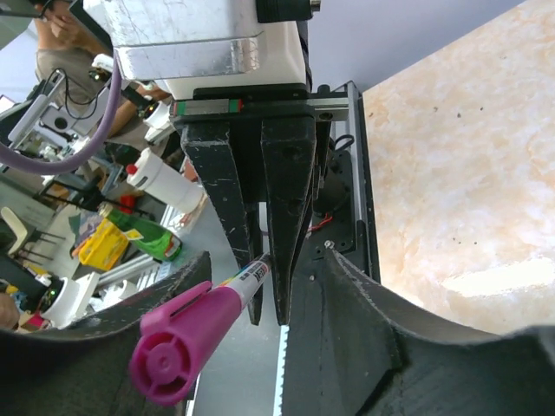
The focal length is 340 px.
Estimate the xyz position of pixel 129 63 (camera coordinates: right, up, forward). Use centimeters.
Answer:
(-4.4, 4.4, 10.0)

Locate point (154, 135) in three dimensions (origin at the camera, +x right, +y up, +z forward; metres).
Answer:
(-0.497, 0.305, 1.372)

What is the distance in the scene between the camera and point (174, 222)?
858mm

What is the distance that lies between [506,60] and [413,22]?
0.643ft

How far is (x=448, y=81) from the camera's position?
52.7 centimetres

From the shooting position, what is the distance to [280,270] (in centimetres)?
18.3

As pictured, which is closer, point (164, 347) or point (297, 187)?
point (164, 347)

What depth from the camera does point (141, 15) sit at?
0.09 meters

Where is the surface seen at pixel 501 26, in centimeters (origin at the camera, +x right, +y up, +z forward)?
(34.5, 28.4, 51.7)

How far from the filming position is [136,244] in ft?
2.42

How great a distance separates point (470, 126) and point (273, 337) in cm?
39.3

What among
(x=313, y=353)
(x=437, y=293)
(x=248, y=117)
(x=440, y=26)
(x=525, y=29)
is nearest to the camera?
(x=248, y=117)

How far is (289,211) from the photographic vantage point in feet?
0.55

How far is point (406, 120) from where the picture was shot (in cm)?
54.1

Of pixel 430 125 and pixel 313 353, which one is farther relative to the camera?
pixel 430 125

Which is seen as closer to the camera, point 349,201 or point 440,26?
point 349,201

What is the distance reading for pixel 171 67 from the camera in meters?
0.10

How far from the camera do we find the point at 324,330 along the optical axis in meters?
0.42

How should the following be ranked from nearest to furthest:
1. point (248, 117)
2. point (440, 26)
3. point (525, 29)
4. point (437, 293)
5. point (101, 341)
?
point (101, 341), point (248, 117), point (437, 293), point (525, 29), point (440, 26)

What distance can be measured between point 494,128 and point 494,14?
0.28m

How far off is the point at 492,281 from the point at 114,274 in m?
0.85

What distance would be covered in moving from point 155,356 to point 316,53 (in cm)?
70.0

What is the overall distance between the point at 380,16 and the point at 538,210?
44.3 centimetres
